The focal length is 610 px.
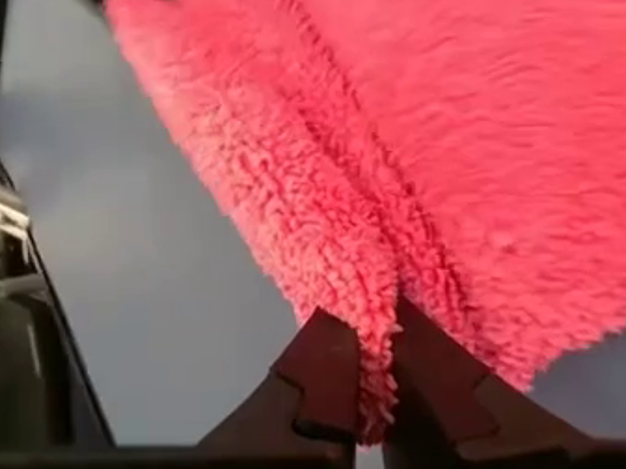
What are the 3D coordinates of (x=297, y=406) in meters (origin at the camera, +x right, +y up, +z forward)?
(-0.002, -0.018, 0.065)

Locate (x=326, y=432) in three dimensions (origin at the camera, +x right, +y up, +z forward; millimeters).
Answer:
(1, -20, 60)

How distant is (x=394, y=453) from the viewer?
0.082 m

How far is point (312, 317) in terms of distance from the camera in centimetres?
9.2

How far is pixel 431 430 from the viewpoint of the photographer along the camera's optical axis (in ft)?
0.216

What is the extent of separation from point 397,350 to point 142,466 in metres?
0.052

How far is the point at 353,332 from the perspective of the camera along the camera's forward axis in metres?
0.087

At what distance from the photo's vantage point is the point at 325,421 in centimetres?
6.2

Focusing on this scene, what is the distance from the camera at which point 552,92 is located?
0.124 metres

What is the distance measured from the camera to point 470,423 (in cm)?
6.3

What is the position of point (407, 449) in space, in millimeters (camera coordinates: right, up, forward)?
(12, -27, 75)

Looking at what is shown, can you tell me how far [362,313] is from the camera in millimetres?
93

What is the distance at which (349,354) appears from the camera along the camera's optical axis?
8.0 cm
